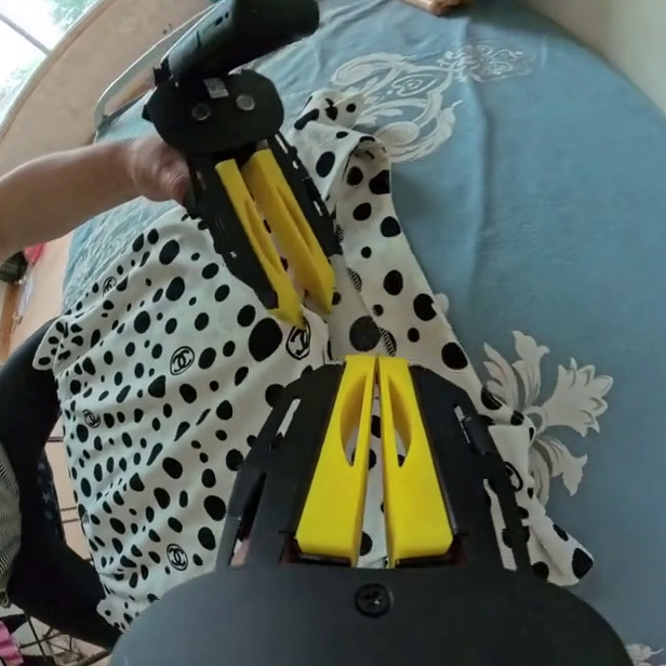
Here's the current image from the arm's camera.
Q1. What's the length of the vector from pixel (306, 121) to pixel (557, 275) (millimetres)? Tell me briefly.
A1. Roughly 279 millimetres in a straight line.

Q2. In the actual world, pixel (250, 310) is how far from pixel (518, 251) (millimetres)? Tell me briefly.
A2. ~256 millimetres

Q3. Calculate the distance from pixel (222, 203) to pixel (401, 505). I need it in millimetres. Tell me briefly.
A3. approx 174 millimetres

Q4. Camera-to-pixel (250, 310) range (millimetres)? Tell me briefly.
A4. It's 304 millimetres away.

